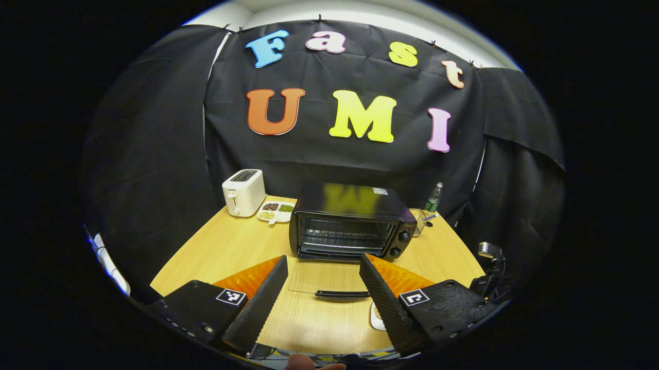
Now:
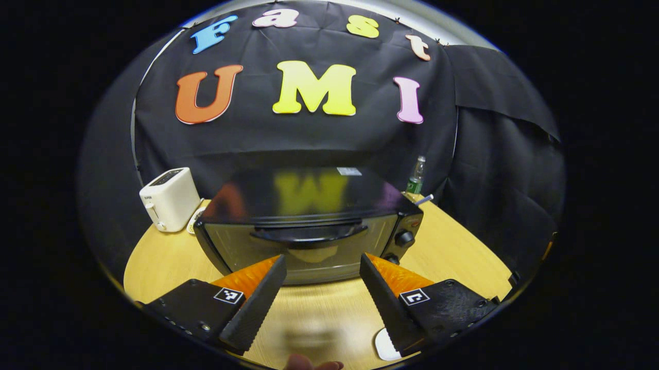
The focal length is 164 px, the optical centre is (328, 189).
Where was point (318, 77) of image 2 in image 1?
[365, 107]
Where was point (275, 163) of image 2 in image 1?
[327, 176]
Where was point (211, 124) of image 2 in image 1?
[279, 137]
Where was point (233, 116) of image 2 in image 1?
[297, 133]
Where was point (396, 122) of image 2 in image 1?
[425, 150]
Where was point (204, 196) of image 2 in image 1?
[268, 193]
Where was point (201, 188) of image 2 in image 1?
[267, 187]
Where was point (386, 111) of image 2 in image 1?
[419, 140]
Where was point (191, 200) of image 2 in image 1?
[261, 195]
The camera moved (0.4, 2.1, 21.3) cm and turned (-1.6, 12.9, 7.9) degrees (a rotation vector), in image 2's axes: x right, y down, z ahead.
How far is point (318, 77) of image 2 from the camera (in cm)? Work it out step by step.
Match in image 1: (365, 107)
Lens distortion: too large to triangulate
Depth ≈ 53.3 cm
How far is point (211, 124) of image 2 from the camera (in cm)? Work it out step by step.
Match in image 1: (279, 137)
Lens distortion: too large to triangulate
Depth ≈ 48.5 cm
